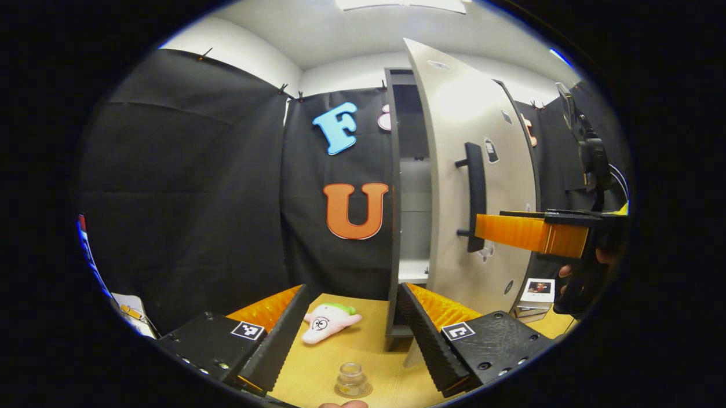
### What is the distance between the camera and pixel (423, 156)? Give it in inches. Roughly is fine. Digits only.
24

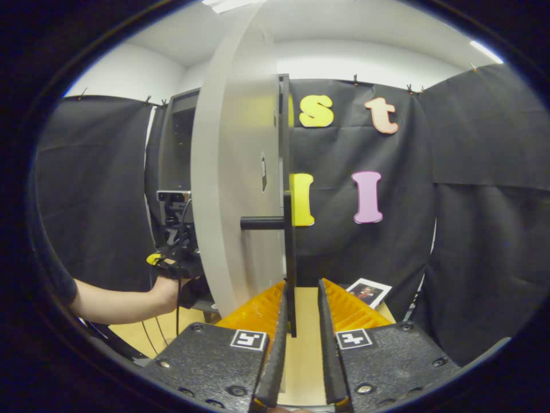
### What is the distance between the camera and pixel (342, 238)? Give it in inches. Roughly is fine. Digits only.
33

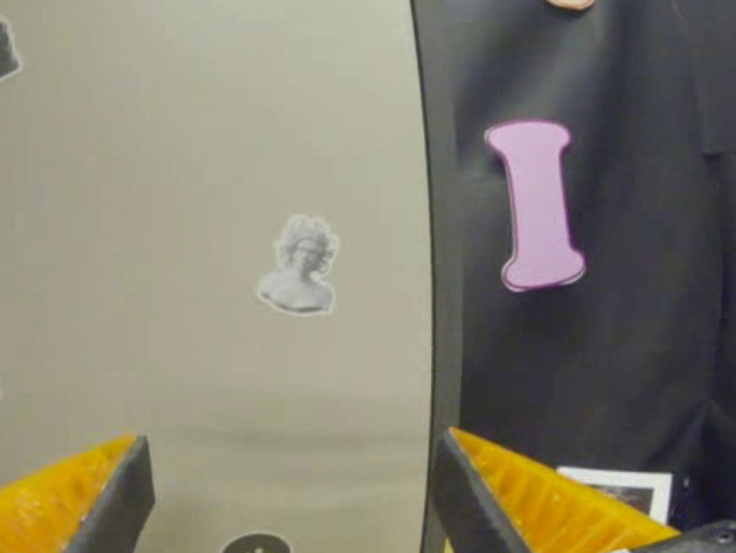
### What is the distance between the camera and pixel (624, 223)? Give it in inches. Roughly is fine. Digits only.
33

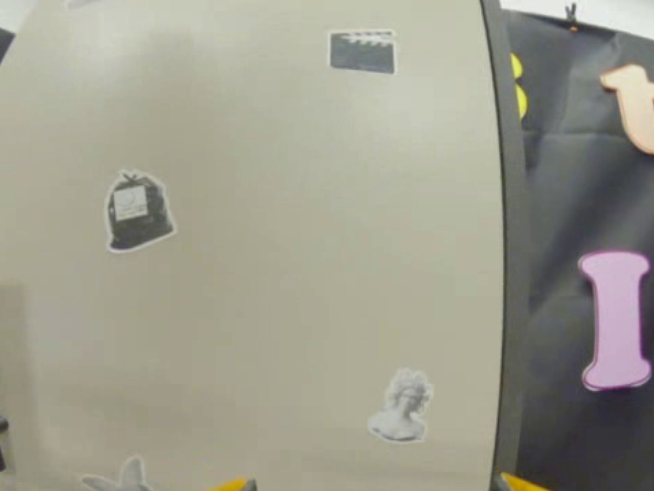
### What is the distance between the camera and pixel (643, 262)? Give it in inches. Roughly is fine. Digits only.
26

